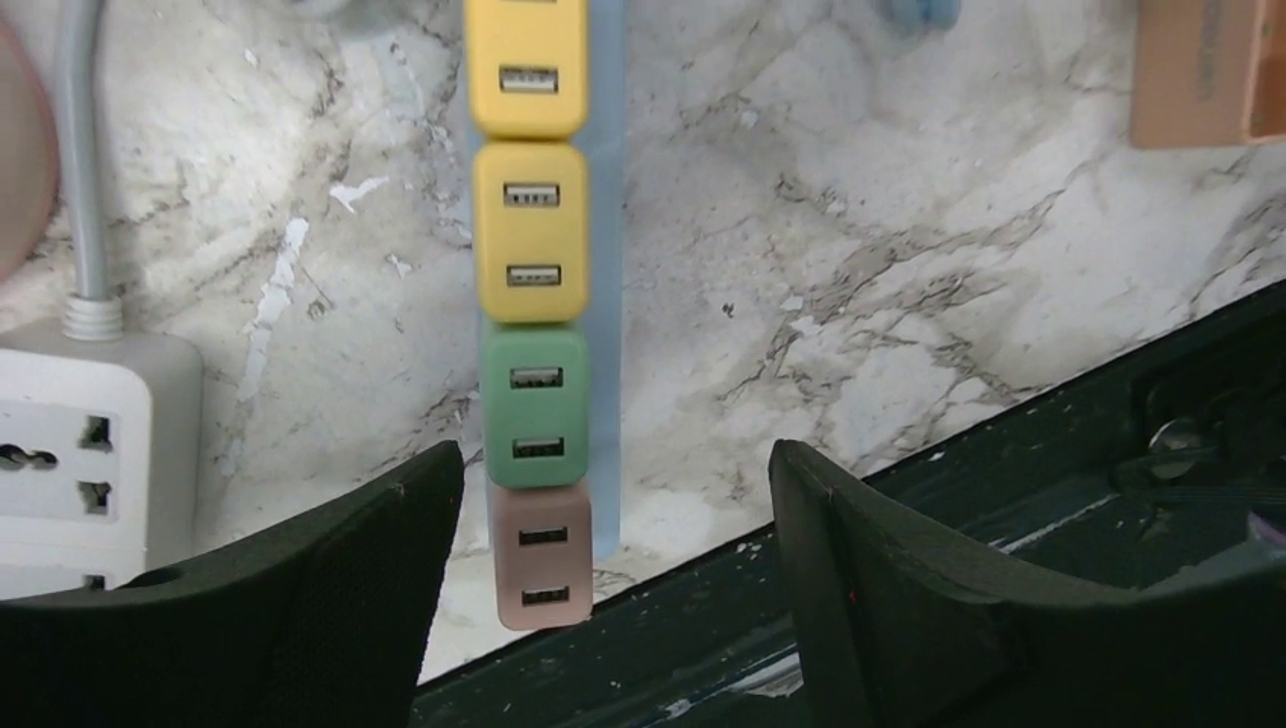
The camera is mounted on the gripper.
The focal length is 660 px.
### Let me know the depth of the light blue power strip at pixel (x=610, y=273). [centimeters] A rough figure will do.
20

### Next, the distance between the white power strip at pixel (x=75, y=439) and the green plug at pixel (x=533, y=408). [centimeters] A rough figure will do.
13

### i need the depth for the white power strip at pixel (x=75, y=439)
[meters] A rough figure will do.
0.18

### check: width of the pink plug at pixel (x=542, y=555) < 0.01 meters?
No.

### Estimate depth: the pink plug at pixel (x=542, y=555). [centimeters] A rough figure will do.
17

